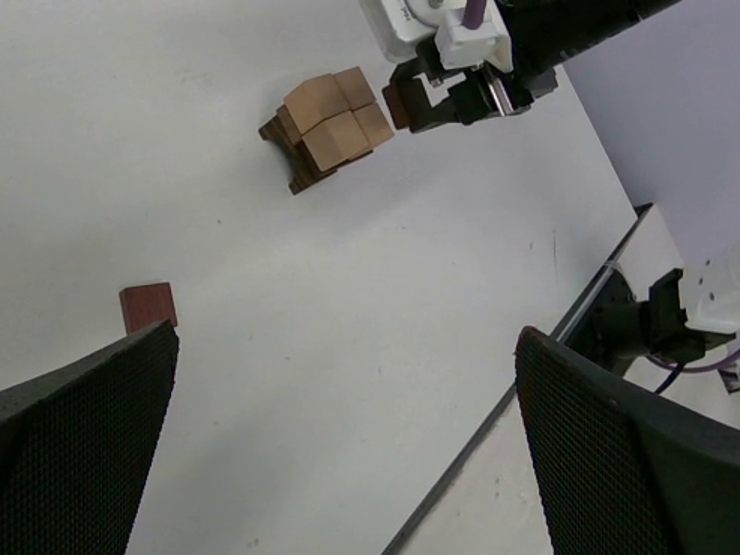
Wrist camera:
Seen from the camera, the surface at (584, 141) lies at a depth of 80.3cm.
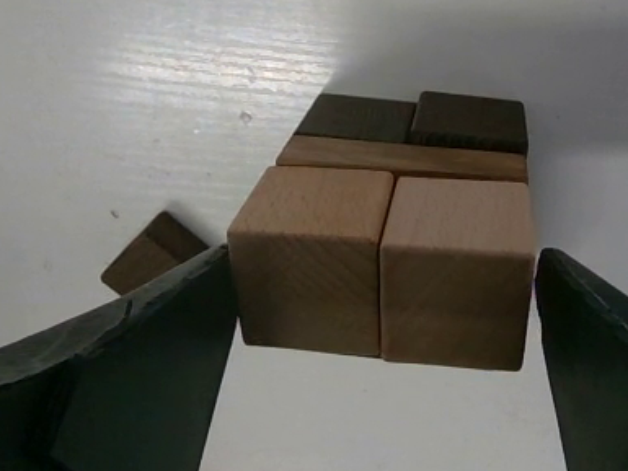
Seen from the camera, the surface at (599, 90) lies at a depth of 16.6cm.
